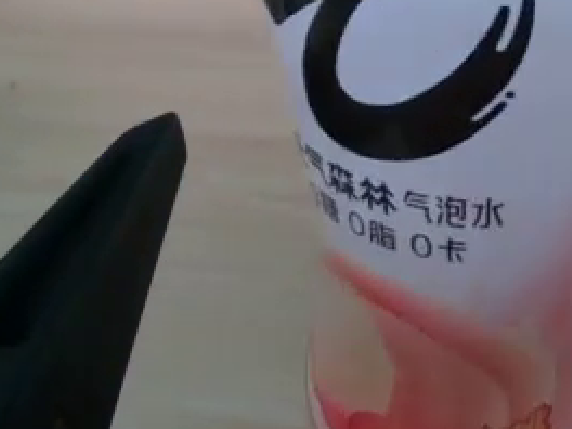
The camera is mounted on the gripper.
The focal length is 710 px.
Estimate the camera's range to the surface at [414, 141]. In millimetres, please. Roughly 84 millimetres from the viewpoint.
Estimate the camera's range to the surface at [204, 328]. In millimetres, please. Roughly 232 millimetres from the viewpoint.
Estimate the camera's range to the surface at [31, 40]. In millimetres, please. Roughly 437 millimetres from the viewpoint.
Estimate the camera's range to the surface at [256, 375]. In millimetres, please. Roughly 214 millimetres from the viewpoint.
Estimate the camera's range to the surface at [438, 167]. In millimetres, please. Roughly 85 millimetres from the viewpoint.
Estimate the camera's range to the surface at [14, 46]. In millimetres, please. Roughly 434 millimetres from the viewpoint.
